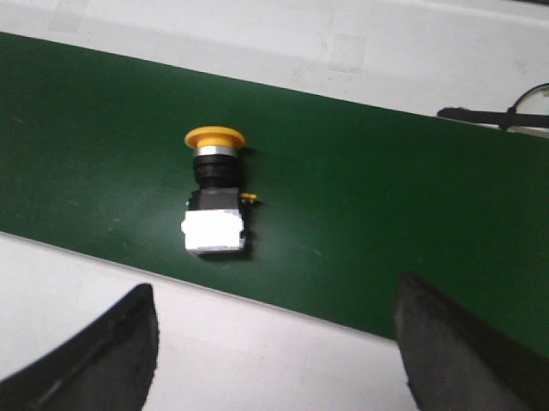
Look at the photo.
What distance separates the point at (326, 26) from the camera, in m? A rough figure will do. Tell me briefly.
The point at (326, 26) appears at a camera distance of 0.40 metres.

Can you tell how far the point at (294, 110) is from the camera, in m? A rough figure will do. Tell me briefly.
The point at (294, 110) appears at a camera distance of 0.30 metres.

Based on this photo, what's the distance between the point at (420, 149) and the point at (326, 26), in m? A rough figure will do. Tell me briefly.
The real-world distance between the point at (420, 149) and the point at (326, 26) is approximately 0.18 metres.

